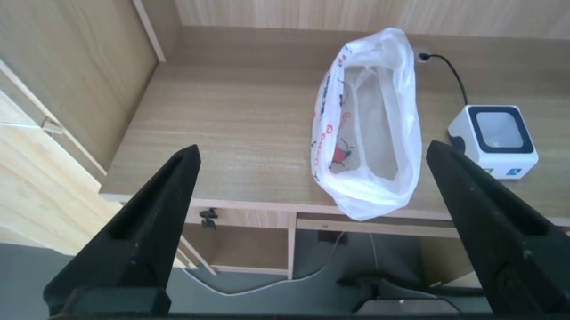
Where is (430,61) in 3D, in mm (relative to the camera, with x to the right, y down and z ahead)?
(336, -233, 656)

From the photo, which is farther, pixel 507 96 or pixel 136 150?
pixel 507 96

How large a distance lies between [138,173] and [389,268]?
0.957 m

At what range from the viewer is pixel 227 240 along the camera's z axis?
3.385ft

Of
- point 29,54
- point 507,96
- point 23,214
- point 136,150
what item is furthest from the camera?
point 23,214

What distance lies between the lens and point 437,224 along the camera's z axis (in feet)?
1.723

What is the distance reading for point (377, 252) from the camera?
3.716ft

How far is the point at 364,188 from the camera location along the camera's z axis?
1.262 feet

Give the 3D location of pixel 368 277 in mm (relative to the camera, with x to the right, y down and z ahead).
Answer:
(322, 408, 1081)

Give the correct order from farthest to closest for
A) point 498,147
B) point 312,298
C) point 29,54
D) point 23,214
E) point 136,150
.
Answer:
point 312,298, point 23,214, point 136,150, point 498,147, point 29,54

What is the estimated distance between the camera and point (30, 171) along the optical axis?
1.718 feet

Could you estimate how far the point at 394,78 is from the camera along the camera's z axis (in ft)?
1.730

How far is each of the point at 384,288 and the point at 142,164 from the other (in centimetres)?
93.4

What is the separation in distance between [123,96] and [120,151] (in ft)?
0.371

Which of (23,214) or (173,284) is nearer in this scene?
(23,214)

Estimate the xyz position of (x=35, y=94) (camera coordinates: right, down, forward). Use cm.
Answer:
(-31.3, -9.2, 38.3)

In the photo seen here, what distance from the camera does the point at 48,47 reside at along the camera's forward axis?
394mm

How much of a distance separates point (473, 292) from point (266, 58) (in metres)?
1.073

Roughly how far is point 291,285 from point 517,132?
841 millimetres

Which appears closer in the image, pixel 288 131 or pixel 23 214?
pixel 288 131

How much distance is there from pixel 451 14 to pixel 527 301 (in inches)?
30.36

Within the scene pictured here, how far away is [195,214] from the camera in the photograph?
1.744 ft

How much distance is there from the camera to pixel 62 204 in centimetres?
63.9
